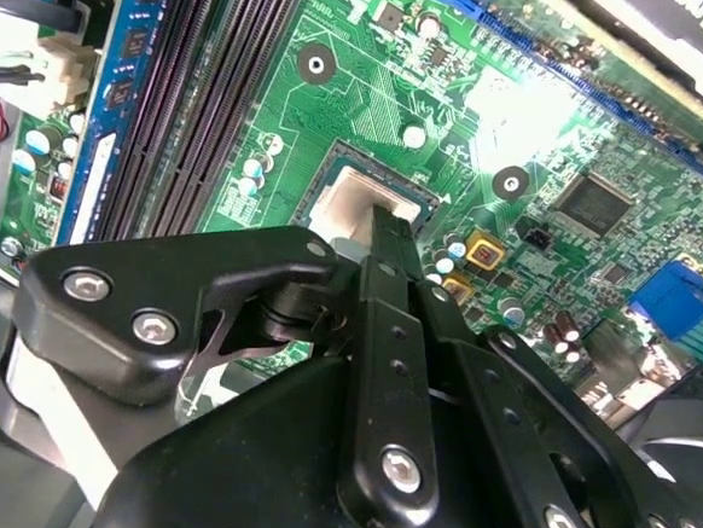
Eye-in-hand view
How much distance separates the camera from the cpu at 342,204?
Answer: 16.7 centimeters
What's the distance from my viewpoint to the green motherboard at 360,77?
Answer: 15.0 centimeters
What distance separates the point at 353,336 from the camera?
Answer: 9.5 centimeters
